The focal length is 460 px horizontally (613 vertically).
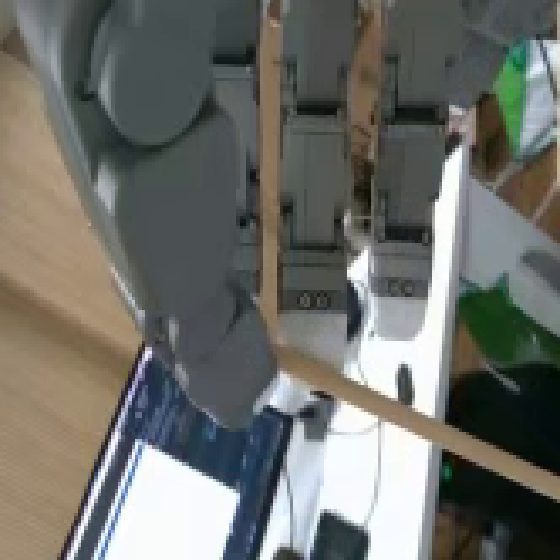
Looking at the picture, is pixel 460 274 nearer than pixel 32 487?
Yes

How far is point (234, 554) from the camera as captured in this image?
2.869 ft

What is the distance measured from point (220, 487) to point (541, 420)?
59.8cm

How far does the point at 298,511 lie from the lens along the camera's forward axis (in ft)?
3.248

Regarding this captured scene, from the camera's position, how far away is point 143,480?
2.904 ft

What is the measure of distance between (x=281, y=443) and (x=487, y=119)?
6.338ft

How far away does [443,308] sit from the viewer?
0.722 m

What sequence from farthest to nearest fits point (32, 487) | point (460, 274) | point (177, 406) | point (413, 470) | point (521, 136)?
point (32, 487) > point (521, 136) > point (177, 406) > point (460, 274) > point (413, 470)

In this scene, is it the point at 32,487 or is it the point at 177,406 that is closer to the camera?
the point at 177,406

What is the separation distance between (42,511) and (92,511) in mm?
1793

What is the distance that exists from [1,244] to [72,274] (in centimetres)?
36.1

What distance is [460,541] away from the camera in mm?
1519

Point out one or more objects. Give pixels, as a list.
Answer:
- chopstick [467,450]

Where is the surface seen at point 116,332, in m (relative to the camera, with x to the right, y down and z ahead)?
(-0.853, 0.203, 2.472)

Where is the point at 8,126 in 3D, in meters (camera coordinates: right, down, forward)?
(-1.496, -0.639, 2.567)

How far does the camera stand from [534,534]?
0.871 meters

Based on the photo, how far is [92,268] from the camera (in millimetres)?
2519

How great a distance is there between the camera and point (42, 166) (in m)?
2.568
